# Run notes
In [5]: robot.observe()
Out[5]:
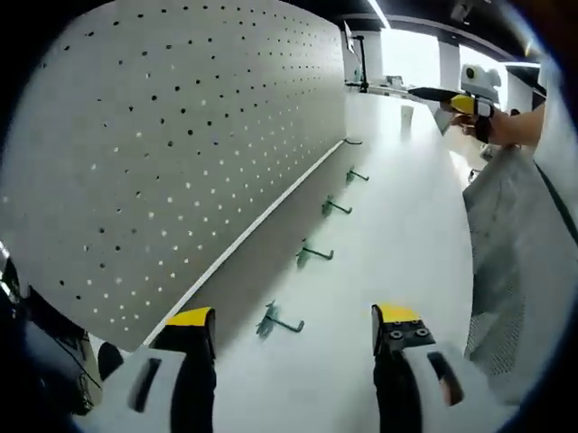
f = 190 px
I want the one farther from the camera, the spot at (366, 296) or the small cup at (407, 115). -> the small cup at (407, 115)
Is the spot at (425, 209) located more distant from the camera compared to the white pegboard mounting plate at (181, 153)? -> yep
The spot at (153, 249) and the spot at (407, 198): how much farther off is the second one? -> 14.8 cm
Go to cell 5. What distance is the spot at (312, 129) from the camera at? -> 36.7 cm
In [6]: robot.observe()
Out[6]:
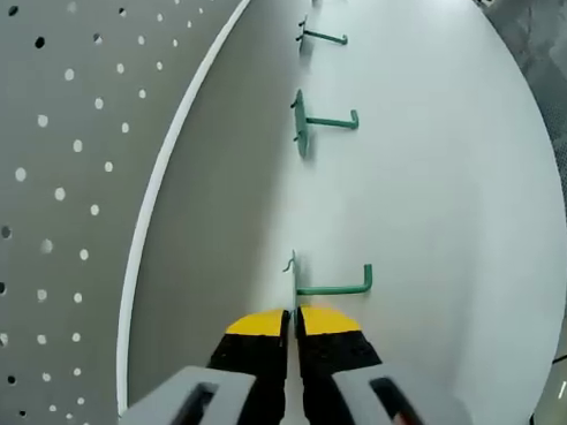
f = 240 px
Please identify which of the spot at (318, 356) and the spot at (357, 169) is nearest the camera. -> the spot at (318, 356)
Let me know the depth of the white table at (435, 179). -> 13.4 cm
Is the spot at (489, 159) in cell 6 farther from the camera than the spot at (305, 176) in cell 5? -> nope
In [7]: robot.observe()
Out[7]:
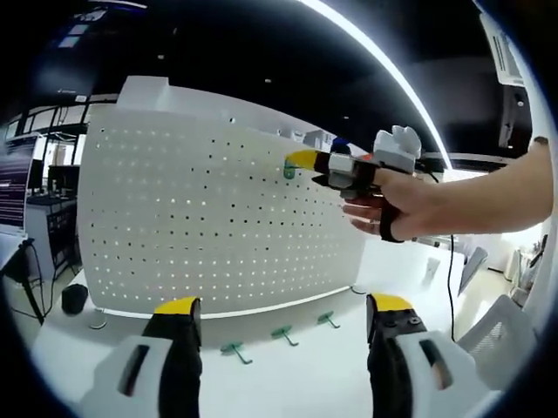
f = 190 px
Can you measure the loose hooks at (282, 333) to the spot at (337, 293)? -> 25.9 cm
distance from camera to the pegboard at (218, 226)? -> 30.0 cm
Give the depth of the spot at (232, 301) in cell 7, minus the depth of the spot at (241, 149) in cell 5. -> 10.1 cm
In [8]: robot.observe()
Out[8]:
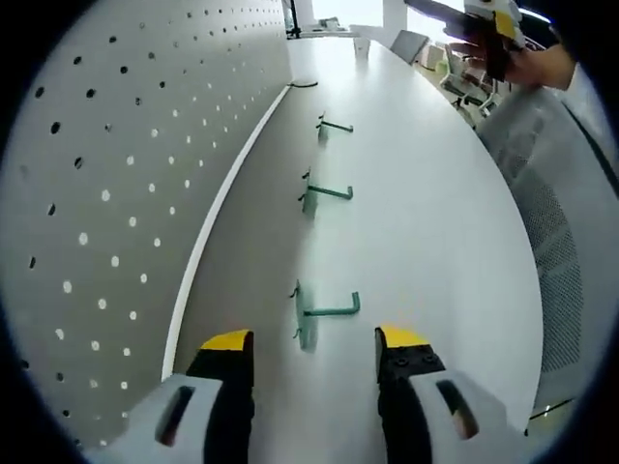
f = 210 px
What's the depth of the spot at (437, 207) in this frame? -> 16.6 cm
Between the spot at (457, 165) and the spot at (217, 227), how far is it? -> 27.7 cm
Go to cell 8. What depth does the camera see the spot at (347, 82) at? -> 33.9 cm
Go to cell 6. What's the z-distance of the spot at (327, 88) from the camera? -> 16.3 cm
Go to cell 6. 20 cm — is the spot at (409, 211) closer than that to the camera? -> yep
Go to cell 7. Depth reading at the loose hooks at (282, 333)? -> 29.9 cm
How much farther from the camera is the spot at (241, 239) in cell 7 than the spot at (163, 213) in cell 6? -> 17.3 cm
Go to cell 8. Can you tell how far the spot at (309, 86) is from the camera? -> 33.3 cm
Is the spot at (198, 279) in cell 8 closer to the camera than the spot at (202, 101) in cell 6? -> yep
